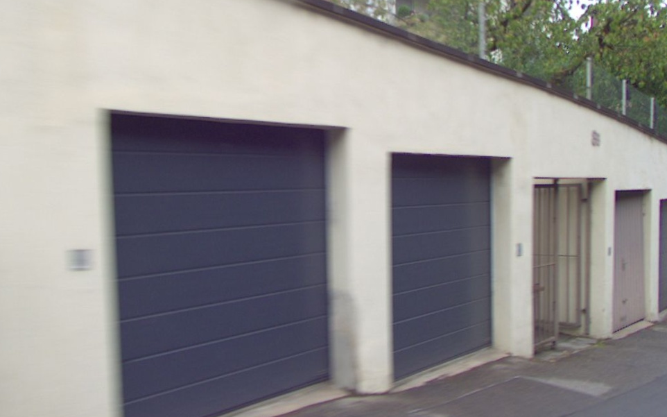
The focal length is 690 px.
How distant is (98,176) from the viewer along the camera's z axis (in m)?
4.26

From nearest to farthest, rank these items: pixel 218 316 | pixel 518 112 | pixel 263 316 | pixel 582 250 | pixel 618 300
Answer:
pixel 218 316 < pixel 263 316 < pixel 518 112 < pixel 582 250 < pixel 618 300

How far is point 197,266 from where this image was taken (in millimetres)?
5137

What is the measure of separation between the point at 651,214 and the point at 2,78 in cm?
1200

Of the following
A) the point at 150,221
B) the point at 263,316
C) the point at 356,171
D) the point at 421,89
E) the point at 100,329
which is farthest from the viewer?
the point at 421,89

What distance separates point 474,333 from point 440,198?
5.64ft

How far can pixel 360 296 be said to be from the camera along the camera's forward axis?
6321 mm

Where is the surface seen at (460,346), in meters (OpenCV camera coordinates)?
(1.43, 1.53, 8.09)

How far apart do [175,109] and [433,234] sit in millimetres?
3666

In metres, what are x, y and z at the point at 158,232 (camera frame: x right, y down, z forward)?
(-1.26, 0.17, 4.83)

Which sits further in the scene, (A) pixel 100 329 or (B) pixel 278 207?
(B) pixel 278 207

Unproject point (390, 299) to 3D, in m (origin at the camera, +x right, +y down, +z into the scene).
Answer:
(0.53, 0.84, 6.67)

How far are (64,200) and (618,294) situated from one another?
10038mm

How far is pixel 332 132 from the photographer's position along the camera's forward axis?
6353 millimetres

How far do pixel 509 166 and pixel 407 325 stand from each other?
8.35 feet

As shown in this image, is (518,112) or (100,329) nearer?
(100,329)

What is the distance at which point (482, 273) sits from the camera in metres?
8.54

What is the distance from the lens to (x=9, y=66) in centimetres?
385

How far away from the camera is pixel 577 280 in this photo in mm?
11155

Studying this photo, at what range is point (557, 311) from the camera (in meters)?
10.0

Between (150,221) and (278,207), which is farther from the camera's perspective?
(278,207)

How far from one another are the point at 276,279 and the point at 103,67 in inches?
90.8

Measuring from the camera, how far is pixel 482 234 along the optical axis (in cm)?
857
